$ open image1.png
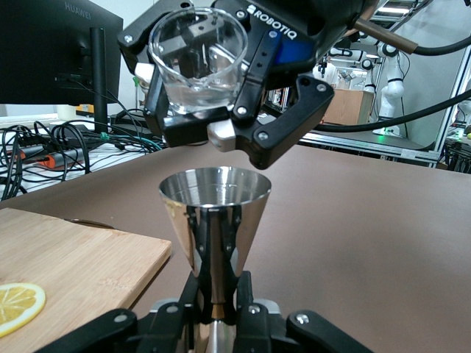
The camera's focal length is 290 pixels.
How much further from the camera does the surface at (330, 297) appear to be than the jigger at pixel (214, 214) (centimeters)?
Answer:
21.7
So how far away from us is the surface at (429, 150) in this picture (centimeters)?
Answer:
177.0
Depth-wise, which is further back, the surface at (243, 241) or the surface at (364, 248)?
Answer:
surface at (364, 248)
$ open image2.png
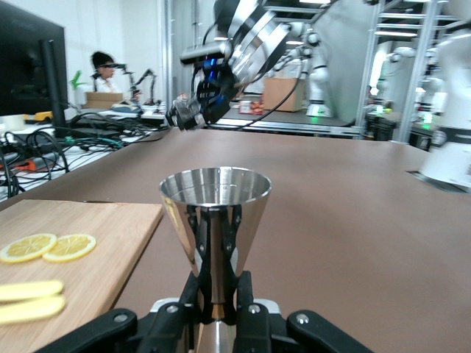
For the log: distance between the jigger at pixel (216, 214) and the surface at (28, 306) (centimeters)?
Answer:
25.8
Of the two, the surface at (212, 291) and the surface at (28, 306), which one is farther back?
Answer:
surface at (28, 306)
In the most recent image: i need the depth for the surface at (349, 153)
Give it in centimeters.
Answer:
111.0
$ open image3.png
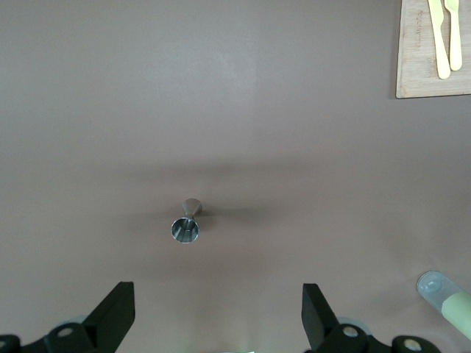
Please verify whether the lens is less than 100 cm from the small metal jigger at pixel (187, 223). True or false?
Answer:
True
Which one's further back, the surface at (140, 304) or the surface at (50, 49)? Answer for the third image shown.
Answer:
surface at (140, 304)
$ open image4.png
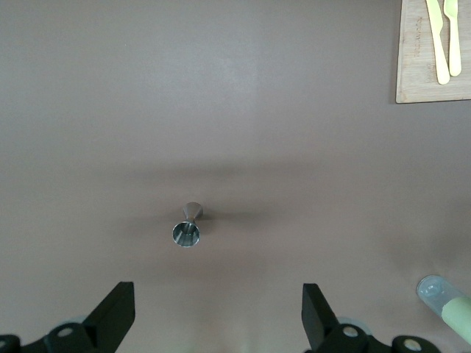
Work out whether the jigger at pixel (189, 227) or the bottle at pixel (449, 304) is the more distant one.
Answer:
bottle
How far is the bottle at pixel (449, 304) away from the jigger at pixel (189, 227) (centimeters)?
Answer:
57.0
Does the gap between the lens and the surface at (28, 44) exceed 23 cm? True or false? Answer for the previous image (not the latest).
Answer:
True
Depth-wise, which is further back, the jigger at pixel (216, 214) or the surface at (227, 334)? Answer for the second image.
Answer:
surface at (227, 334)
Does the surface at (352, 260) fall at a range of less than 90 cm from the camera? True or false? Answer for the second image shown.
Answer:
True
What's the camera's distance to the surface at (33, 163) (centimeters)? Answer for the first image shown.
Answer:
61.5
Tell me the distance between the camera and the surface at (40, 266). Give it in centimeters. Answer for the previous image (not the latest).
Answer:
60.9
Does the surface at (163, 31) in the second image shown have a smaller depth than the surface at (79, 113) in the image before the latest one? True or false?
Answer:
False
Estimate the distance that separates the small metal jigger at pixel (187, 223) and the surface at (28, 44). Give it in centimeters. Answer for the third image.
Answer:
42.3
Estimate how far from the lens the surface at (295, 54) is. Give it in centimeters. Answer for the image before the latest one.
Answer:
53.2
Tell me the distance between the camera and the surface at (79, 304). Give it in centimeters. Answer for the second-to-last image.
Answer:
64.0
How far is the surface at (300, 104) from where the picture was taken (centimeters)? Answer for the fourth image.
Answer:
55.8
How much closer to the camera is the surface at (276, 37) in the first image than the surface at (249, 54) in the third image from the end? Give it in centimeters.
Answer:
31.3
